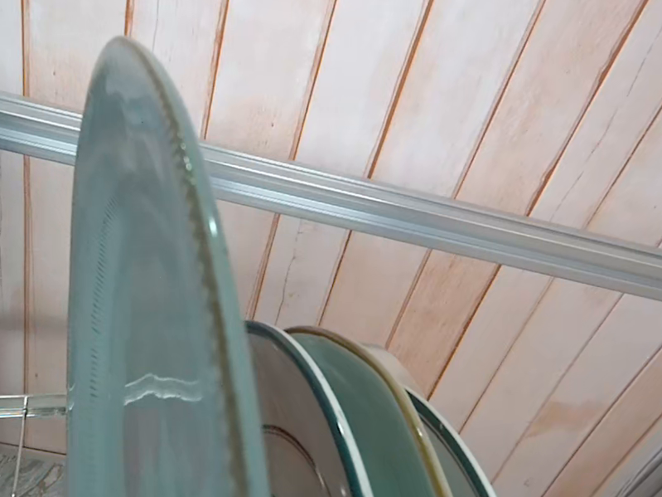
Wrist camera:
1. What depth does the camera see the spot at pixel <527, 61> at, in centimeters? Just the number.
43.8
2. Compared with the spot at pixel <640, 479>, is the spot at pixel <460, 328> farther from the camera?
No
3. Along the camera's viewing axis, how much farther is the spot at pixel <303, 288> than the spot at pixel <172, 163>, in centimeters? Just the number.
44.0
4. Of the two, the spot at pixel <16, 198> and the spot at pixel <209, 252>, which is closest to the camera?
spot at pixel <209, 252>
5. I'd like to know the distance between the spot at pixel <209, 252> and the spot at pixel <16, 198>. Measure in centimeters. Just the number.
46.2
